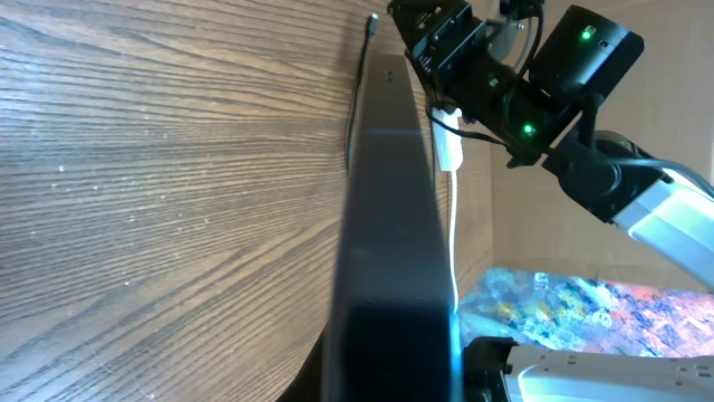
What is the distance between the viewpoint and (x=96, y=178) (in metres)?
0.220

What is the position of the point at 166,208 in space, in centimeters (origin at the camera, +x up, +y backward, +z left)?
(-0.5, -25.5, 13.5)

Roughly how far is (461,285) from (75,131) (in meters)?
0.710

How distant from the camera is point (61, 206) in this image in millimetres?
206

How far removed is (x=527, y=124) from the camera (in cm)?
32.4

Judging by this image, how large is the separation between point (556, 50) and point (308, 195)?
0.258 metres

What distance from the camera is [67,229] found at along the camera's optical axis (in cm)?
20.8

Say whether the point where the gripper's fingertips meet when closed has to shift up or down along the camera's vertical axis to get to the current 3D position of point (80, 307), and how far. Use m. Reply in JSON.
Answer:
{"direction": "down", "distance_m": 0.030}

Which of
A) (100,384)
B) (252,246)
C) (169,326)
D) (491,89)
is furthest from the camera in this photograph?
(491,89)

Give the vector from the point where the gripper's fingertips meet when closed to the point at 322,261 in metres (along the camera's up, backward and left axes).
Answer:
(-0.032, -0.301, 0.037)

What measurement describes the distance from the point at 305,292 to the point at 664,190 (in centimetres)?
32.6

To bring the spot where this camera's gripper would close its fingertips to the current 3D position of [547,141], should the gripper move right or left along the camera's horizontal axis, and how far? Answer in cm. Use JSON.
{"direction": "right", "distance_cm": 17.2}

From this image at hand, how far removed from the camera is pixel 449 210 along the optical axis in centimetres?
69.0

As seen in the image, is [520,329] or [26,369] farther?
[520,329]

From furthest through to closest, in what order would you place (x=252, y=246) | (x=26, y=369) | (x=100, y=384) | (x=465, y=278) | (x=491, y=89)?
1. (x=465, y=278)
2. (x=491, y=89)
3. (x=252, y=246)
4. (x=100, y=384)
5. (x=26, y=369)

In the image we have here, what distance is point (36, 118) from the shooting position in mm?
196

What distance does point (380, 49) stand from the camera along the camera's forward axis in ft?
1.586

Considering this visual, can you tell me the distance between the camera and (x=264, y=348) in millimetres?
331

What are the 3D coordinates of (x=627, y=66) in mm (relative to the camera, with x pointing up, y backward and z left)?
(107, -285, -214)

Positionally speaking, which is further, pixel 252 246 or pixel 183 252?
pixel 252 246

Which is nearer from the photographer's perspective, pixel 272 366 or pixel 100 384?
pixel 100 384

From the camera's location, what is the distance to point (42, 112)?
0.198 meters

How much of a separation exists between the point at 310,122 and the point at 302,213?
9.5cm

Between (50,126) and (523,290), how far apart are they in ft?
3.378

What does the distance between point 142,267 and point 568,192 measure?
337 mm

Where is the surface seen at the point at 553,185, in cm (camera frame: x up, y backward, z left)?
(3.8, -86.9, -47.2)

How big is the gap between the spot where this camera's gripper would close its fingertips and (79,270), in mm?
203
